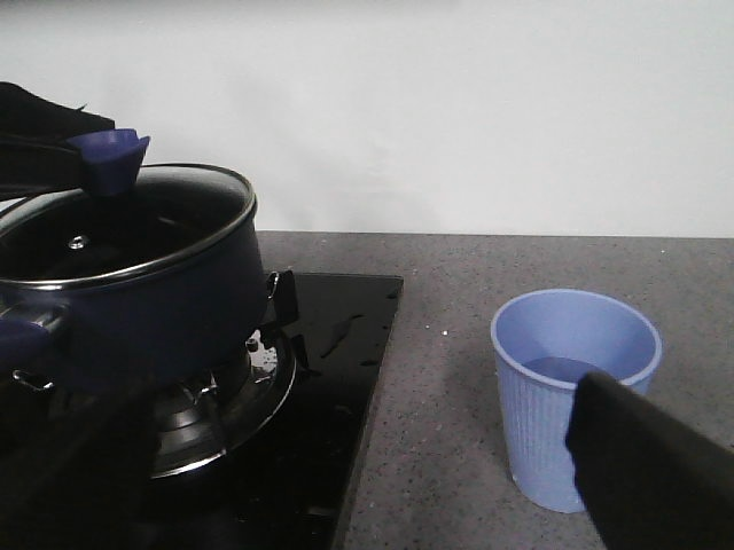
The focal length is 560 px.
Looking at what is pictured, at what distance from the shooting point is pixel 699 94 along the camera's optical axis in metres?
0.521

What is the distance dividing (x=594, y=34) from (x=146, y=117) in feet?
1.535

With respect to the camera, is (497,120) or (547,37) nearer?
(547,37)

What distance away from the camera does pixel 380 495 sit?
341mm

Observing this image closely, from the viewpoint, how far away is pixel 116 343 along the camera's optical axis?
31.8 cm

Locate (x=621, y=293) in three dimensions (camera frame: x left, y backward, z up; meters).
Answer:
(-0.220, -0.498, -0.027)

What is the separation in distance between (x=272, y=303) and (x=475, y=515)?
0.760 feet

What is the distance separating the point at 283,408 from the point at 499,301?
0.711ft

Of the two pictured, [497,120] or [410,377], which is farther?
[497,120]

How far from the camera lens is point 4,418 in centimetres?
39.6

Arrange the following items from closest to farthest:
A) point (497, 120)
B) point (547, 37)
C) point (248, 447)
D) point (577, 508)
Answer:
point (577, 508), point (248, 447), point (547, 37), point (497, 120)

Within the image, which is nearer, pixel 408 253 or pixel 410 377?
pixel 410 377

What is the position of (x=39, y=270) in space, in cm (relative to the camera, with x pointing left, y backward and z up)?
(17.9, -30.5, -0.4)

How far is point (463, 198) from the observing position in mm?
614

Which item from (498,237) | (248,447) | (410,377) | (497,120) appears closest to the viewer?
(248,447)

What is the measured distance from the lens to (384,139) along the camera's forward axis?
59.2 centimetres

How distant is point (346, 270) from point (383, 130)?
0.153 m

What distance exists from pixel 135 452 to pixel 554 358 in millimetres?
292

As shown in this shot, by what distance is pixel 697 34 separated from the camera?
0.497 metres

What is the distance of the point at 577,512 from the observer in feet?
1.050

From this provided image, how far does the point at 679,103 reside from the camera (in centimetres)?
52.8

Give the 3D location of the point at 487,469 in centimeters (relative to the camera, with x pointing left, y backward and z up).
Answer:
(-7.2, -35.1, -12.8)

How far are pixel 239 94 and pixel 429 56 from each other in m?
0.204
